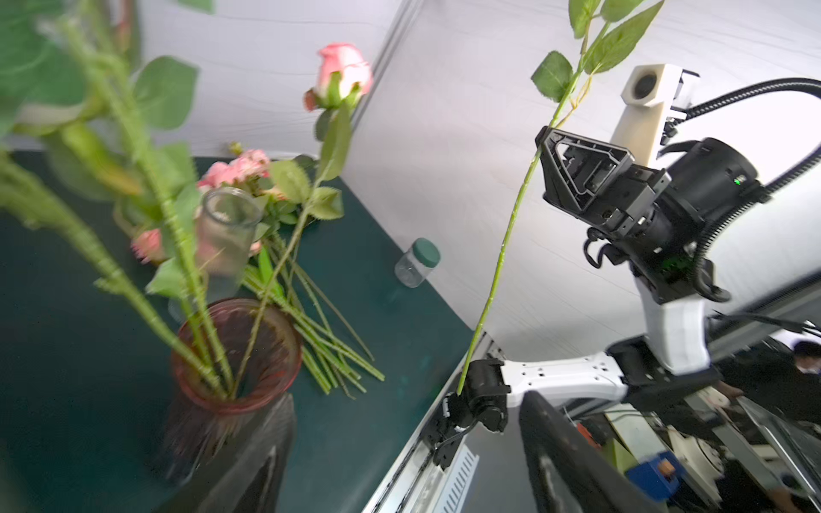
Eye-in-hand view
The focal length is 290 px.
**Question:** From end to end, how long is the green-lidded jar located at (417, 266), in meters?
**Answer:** I'd guess 0.129 m.

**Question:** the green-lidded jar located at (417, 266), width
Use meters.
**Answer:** It measures about 0.082 m.

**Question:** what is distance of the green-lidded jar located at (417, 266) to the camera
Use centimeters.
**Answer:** Somewhere near 73.8 cm.

